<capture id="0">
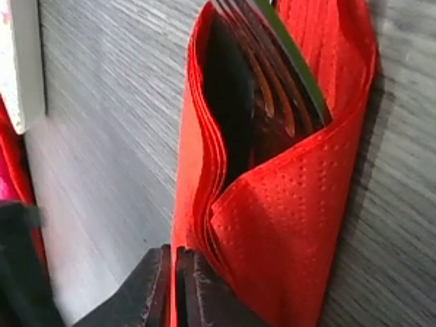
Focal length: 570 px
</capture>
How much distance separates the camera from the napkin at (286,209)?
10.5 cm.
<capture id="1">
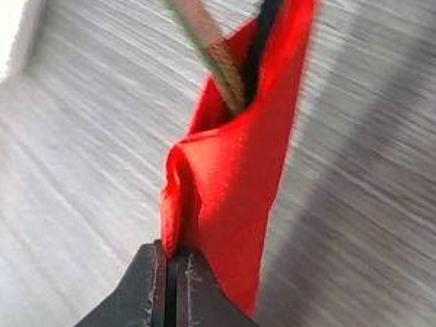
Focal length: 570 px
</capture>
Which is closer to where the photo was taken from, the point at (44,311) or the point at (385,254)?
The point at (385,254).
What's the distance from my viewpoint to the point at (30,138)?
34.9 cm.
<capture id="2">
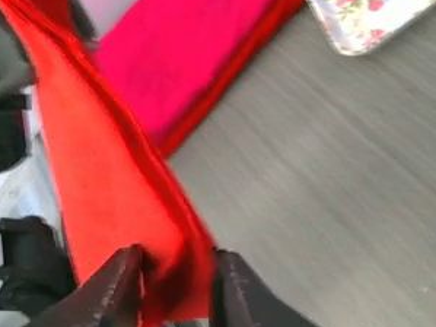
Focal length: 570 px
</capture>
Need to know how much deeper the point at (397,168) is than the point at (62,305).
34.6 cm.
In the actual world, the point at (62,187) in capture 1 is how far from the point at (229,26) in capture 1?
15.9 cm.
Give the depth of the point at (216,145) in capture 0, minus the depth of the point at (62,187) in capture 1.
-20.6 cm.
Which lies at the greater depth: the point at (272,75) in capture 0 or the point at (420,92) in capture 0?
The point at (272,75) in capture 0.
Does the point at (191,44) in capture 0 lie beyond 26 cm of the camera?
No.
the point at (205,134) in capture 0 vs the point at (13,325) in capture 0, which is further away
The point at (13,325) in capture 0.
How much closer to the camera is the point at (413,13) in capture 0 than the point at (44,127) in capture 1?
25.1 cm.
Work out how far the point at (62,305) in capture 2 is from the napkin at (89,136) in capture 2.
7.7 cm.
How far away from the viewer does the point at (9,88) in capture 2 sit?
19.7 cm.
